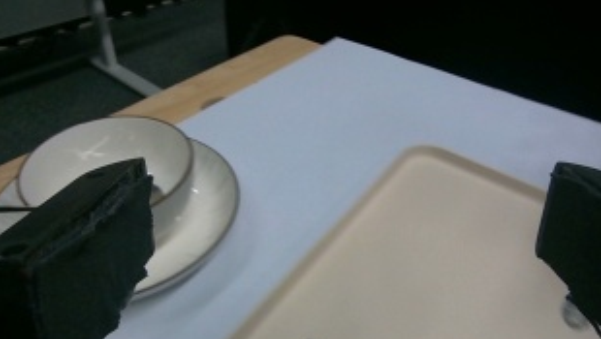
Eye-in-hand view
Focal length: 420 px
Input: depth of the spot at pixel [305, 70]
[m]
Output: 0.571 metres
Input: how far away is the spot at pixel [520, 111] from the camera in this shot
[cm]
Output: 51.8 centimetres
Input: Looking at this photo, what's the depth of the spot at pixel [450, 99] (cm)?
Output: 53.2 centimetres
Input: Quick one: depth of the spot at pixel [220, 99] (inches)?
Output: 21.1 inches
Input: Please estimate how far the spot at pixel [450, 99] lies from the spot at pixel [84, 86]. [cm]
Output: 156.3 centimetres
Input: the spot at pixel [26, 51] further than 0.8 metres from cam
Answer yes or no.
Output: yes
